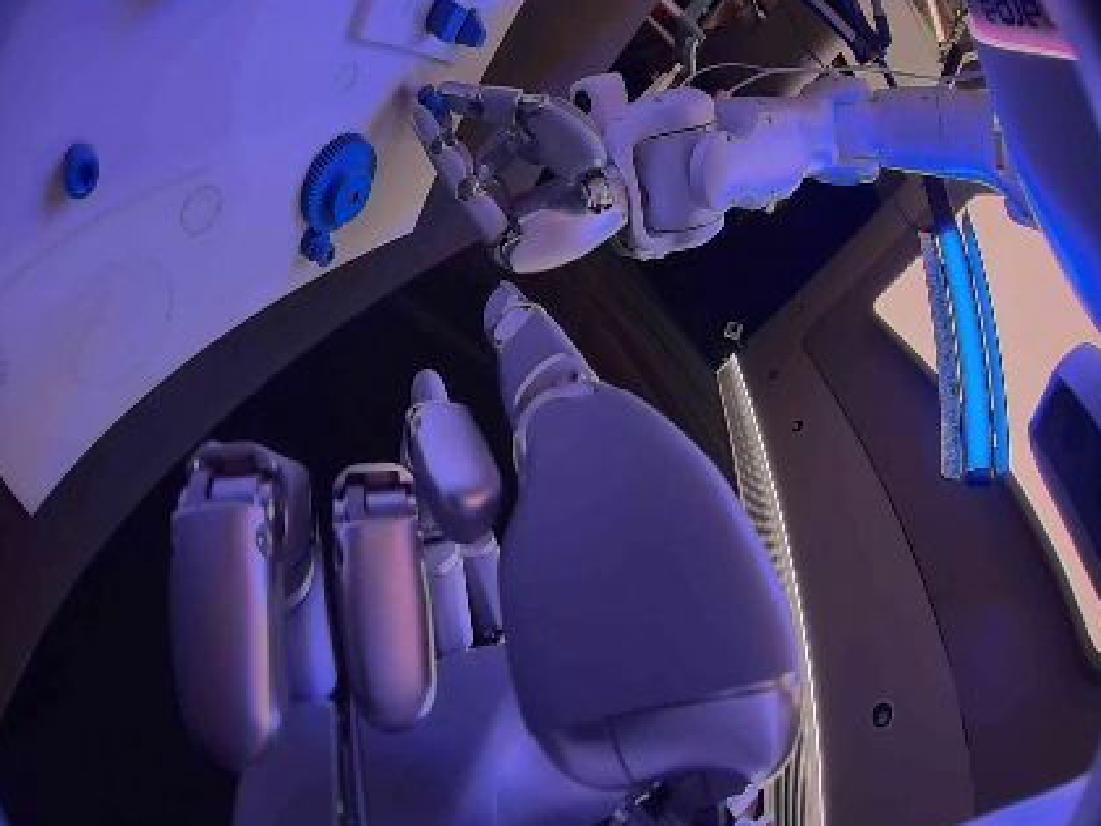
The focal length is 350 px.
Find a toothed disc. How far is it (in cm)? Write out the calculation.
Position in the image: (341, 176)
Edge pixels: (316, 229), (360, 140)
Span in the image = sqrt((360 - 316)**2 + (229 - 140)**2) = 99 px
Actual span ~ 5.7 cm
Depth = focal length * actual span / span in the image = 350 * 5.7 / 99 = 20.2 cm
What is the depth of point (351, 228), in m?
0.266
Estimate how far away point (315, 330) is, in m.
0.319
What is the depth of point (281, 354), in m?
0.280
